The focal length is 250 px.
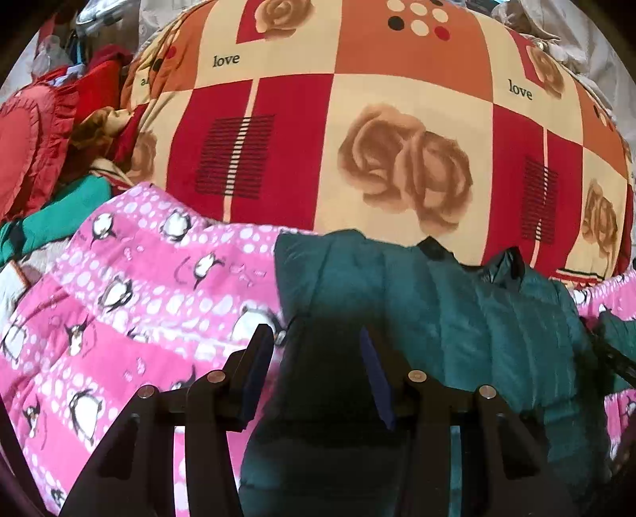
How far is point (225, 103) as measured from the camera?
316 millimetres

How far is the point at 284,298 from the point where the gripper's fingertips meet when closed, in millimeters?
62

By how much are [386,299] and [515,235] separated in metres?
0.284

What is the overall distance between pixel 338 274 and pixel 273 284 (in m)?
0.080

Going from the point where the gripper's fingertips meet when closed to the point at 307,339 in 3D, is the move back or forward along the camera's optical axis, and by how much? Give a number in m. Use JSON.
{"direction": "forward", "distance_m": 0.025}

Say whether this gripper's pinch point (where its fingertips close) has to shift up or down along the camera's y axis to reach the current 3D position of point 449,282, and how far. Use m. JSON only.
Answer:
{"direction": "up", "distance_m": 0.021}

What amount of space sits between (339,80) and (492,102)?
24.2cm

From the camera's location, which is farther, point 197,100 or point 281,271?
point 197,100

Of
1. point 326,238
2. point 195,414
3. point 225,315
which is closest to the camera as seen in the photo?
point 195,414

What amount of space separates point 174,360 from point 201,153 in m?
0.308

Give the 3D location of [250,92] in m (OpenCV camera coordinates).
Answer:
(-0.109, -0.280, 0.309)

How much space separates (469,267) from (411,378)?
281 mm

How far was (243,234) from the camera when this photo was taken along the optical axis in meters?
0.289

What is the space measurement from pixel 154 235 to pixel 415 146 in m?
0.374

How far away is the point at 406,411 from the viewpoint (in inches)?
2.56

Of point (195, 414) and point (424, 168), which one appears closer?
point (195, 414)

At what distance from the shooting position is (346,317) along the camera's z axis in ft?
0.549

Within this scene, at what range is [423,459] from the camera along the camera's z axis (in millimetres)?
42

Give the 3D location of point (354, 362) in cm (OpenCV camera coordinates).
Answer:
(2.3, 5.9, 14.3)

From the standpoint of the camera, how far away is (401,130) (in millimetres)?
283

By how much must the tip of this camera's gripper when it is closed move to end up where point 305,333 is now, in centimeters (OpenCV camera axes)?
(-0.8, 0.9, 2.8)

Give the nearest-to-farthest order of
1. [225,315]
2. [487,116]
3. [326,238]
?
[225,315]
[326,238]
[487,116]

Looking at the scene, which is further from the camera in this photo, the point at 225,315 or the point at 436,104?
the point at 436,104

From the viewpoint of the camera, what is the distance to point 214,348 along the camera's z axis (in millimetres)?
182

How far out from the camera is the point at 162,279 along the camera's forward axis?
238 mm

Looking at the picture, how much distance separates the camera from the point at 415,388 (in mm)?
69

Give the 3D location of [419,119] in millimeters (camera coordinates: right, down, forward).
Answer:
(141, -204, 274)
